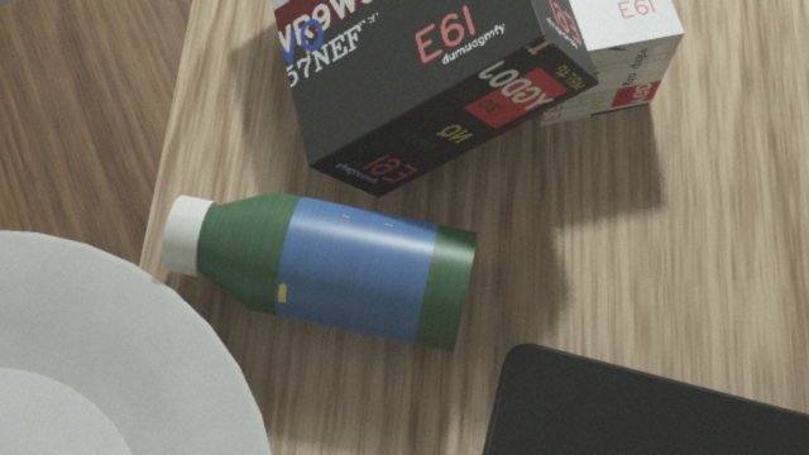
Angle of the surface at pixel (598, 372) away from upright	90°
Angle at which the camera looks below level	66°
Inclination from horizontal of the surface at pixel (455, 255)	11°
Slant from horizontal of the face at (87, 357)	19°
